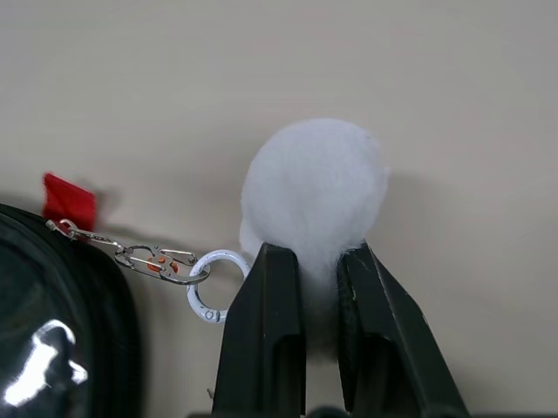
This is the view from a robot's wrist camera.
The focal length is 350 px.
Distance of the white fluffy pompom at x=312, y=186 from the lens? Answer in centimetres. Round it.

8 centimetres

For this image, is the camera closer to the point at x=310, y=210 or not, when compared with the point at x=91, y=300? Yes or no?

yes

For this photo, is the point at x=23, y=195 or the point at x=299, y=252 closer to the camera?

the point at x=299, y=252

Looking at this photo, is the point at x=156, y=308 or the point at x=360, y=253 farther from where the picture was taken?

the point at x=156, y=308

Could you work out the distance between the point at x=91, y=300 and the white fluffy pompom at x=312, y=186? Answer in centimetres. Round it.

9 centimetres

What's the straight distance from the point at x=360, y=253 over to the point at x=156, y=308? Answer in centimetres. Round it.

9 centimetres

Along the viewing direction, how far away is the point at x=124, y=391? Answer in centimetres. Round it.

12 centimetres

